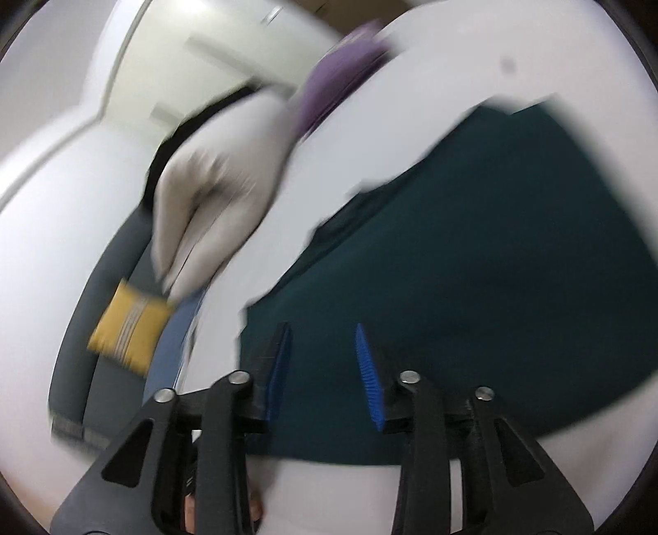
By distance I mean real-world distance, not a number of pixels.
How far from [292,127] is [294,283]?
858 mm

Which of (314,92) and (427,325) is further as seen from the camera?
(314,92)

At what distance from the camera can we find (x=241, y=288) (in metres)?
0.564

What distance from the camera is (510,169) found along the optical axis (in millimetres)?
130

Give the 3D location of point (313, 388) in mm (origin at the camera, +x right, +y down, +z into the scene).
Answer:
(-9, 115, 210)

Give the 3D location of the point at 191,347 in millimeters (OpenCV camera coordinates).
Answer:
(-499, 320, 819)

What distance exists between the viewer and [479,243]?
13.8 centimetres

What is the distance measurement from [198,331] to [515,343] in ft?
2.985

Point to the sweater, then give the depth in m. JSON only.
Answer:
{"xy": [473, 247], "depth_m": 0.141}

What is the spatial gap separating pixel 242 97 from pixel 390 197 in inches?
41.69

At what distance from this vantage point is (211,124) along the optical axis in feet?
2.342

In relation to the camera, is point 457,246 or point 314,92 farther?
point 314,92

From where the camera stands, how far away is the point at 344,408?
171mm

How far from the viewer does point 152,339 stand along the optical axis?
1.018 m

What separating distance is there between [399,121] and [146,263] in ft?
5.571

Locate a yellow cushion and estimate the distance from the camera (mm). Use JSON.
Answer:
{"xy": [128, 329], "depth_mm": 974}

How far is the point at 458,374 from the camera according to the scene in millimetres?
115

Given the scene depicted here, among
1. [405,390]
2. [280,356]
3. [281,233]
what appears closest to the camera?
[405,390]

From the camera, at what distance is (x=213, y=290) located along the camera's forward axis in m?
0.838
